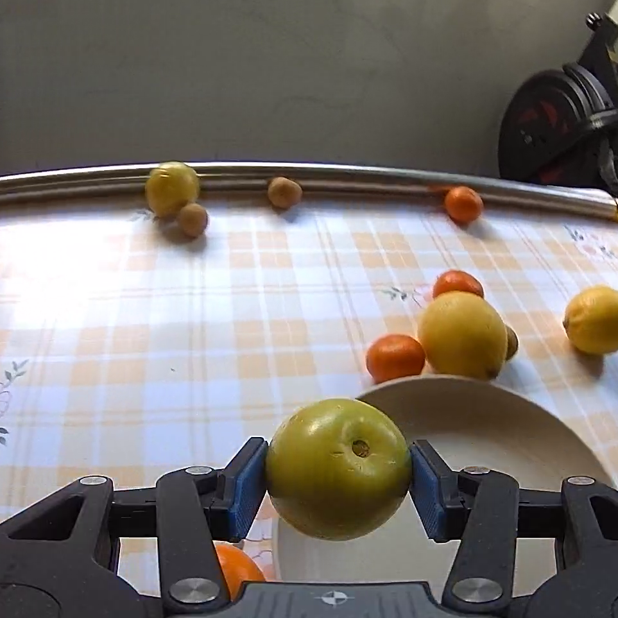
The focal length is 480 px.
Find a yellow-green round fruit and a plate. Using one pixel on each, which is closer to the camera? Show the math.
Yellow-green round fruit: at (339, 464), depth ~ 12.6 cm
Plate: at (474, 421), depth ~ 27.3 cm
Compare the depths: 12.6 < 27.3
Answer: yellow-green round fruit
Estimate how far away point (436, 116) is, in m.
1.41
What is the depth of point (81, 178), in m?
0.37
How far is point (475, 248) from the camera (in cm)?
42.3
